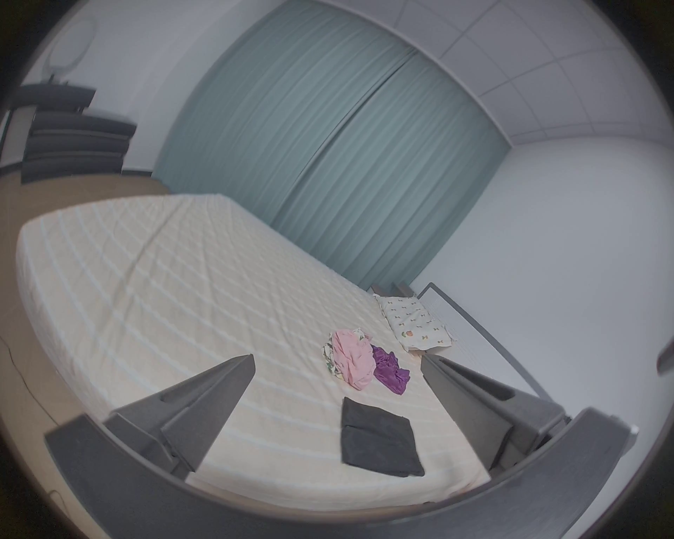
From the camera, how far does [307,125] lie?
4.677 feet

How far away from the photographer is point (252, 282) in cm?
71.4

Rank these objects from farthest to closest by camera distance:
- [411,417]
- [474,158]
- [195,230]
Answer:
[474,158] → [195,230] → [411,417]

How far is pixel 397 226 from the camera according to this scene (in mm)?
1791

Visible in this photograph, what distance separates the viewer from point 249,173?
156.1cm

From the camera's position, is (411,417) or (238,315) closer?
(238,315)

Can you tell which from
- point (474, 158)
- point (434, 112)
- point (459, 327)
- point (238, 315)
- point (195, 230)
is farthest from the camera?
point (474, 158)

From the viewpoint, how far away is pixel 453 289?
1.43m

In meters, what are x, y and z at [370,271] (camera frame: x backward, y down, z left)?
(-1.988, 0.023, -0.382)

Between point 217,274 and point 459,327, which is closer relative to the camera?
point 217,274

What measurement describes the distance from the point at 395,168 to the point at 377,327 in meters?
1.47

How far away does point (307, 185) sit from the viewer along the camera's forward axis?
1627 mm

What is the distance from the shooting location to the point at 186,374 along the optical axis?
284 millimetres

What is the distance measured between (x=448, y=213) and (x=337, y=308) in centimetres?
165.3

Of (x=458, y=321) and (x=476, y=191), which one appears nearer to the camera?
(x=458, y=321)

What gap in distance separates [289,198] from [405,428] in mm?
1837

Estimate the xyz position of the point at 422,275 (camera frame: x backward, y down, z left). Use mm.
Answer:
(-1936, 71, -972)

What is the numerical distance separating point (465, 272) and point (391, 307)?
2.430ft

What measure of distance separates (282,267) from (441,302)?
4.353 feet

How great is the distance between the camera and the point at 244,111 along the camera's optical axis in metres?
1.32

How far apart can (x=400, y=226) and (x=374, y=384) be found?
1535 millimetres

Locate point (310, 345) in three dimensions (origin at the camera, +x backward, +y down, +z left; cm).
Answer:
(-63.8, 28.1, 9.2)

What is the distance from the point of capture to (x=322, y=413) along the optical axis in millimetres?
421
